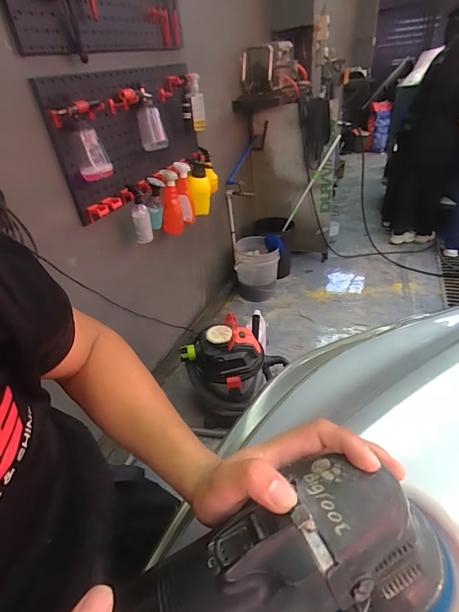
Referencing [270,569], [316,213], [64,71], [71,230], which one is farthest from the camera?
[316,213]

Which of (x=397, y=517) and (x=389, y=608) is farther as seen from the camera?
(x=389, y=608)

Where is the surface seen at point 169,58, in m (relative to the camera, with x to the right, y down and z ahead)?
(-0.285, -1.169, 1.612)

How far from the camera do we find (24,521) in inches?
9.41

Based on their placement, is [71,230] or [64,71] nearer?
[64,71]

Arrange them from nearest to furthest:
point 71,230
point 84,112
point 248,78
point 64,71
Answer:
point 64,71
point 84,112
point 71,230
point 248,78

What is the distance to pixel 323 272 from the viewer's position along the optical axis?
2694mm

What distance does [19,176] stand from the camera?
1.145m

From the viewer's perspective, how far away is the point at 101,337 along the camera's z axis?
0.390m

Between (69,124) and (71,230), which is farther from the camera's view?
(71,230)

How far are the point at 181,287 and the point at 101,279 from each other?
1.629 ft

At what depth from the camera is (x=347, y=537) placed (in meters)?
0.202

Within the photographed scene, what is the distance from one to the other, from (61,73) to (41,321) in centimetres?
111.3

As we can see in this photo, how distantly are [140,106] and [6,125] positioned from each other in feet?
1.620

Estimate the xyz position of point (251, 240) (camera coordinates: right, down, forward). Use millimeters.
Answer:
(155, -466, 2414)

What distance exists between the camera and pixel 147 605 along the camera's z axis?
0.210 meters

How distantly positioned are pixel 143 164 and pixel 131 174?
0.230 ft

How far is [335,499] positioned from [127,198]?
132.4 cm

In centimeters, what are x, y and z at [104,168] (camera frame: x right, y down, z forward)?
(-41.8, -45.8, 113.6)

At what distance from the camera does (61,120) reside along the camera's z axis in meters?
1.043

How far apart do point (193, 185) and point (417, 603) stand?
5.468 feet

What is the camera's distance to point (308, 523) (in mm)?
206

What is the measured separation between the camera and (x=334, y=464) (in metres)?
0.239
